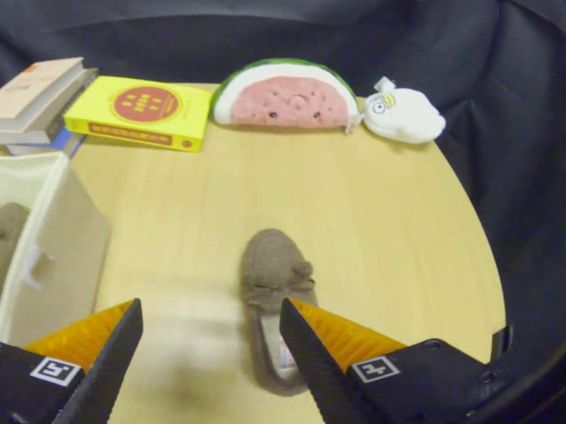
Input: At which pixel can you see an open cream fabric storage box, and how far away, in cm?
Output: <63, 245>, 20 centimeters
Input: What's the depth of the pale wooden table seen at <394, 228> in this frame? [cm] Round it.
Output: 45 centimeters or so.
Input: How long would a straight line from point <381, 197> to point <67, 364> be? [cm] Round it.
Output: The distance is about 50 centimeters.
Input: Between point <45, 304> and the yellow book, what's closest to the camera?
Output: Point <45, 304> is the nearer one.
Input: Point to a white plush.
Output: <402, 115>
